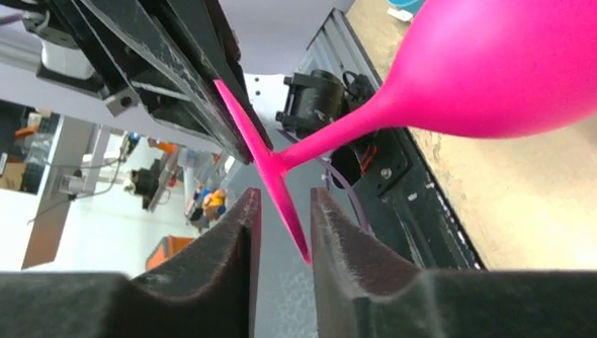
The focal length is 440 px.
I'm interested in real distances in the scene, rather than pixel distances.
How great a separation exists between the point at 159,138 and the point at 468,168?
0.864 metres

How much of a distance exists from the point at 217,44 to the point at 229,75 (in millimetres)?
15

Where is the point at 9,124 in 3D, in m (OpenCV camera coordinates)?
(-0.752, -0.114, 1.116)

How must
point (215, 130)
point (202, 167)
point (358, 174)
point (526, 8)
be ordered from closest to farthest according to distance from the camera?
point (526, 8), point (215, 130), point (358, 174), point (202, 167)

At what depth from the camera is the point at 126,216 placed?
9.361 feet

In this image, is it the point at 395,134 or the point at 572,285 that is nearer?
the point at 572,285

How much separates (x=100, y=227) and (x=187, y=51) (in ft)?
9.378

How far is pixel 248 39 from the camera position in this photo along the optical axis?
807mm

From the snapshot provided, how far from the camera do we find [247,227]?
0.110 metres

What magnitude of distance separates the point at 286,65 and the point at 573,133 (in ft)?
1.868

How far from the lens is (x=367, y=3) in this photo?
0.721 m

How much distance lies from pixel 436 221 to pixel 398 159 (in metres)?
0.101

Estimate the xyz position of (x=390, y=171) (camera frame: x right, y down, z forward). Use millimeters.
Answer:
(118, 3, 573)

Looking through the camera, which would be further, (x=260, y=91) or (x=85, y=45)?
(x=260, y=91)

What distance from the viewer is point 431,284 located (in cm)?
4.0

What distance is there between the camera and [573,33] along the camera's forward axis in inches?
5.38

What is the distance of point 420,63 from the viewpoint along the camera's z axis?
157mm

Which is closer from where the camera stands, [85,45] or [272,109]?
[85,45]

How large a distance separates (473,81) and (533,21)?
26mm

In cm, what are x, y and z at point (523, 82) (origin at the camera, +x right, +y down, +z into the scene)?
(7.6, -2.9, 14.7)

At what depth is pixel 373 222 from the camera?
589mm

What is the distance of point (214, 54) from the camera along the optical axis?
0.587ft

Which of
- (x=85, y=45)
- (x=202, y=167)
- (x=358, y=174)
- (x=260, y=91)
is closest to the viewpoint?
(x=85, y=45)
